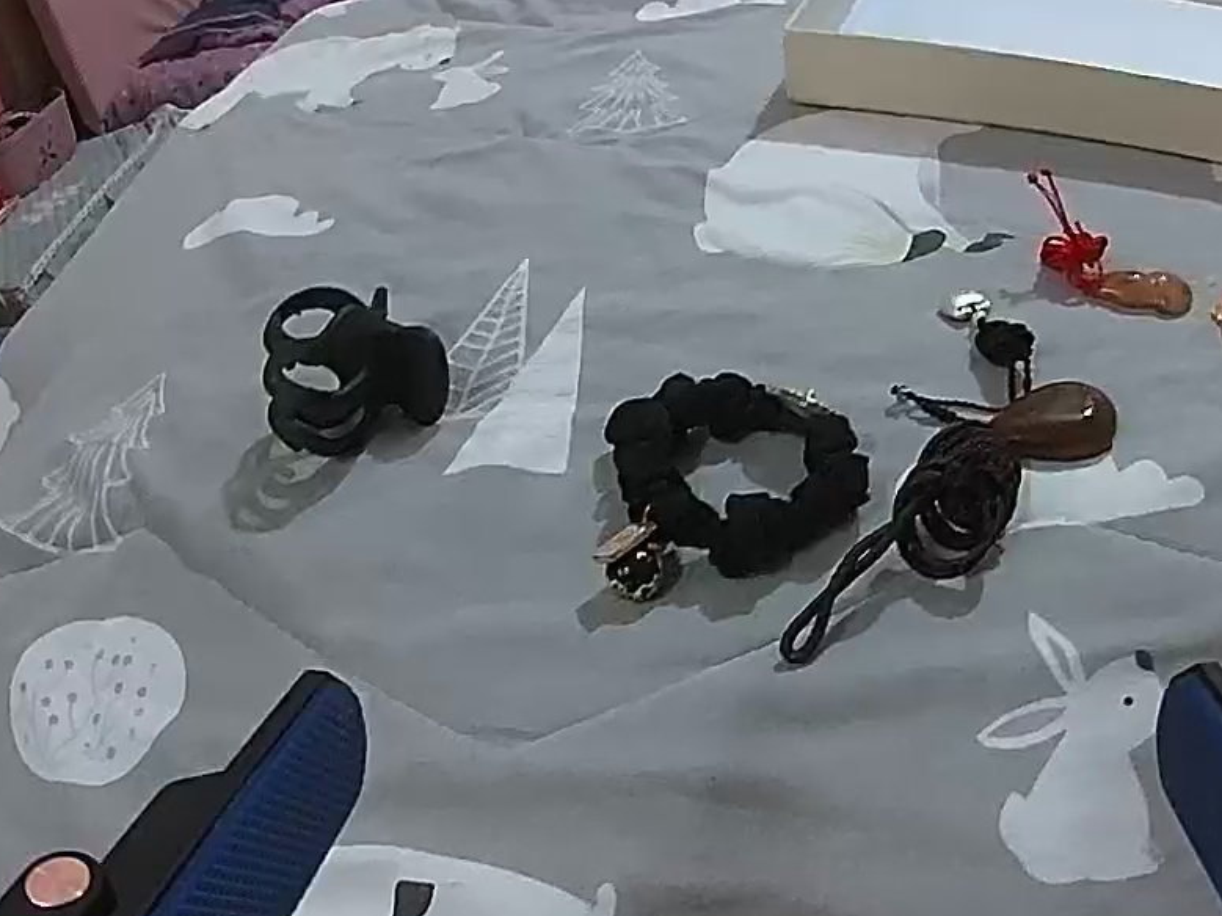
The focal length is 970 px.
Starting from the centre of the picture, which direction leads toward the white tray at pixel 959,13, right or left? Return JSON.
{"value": "right"}

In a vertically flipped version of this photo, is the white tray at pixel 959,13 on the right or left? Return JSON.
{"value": "right"}

